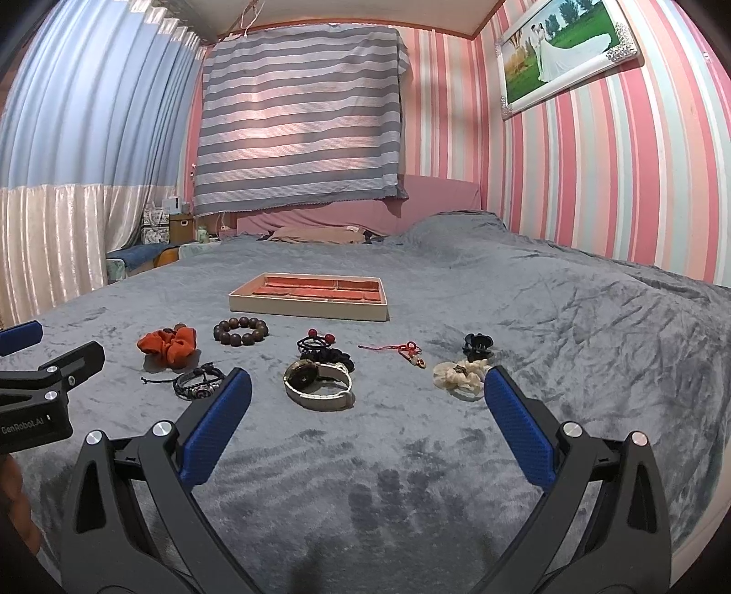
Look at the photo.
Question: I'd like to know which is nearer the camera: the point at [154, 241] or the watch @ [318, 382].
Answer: The watch @ [318, 382] is closer to the camera.

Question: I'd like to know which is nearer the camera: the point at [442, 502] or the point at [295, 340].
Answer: The point at [442, 502] is closer to the camera.

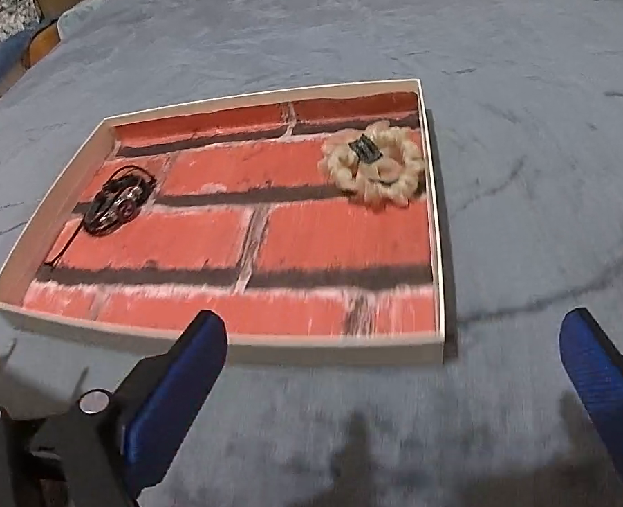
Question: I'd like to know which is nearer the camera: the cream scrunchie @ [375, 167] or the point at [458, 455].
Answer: The point at [458, 455] is closer to the camera.

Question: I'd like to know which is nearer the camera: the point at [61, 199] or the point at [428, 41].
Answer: The point at [61, 199] is closer to the camera.

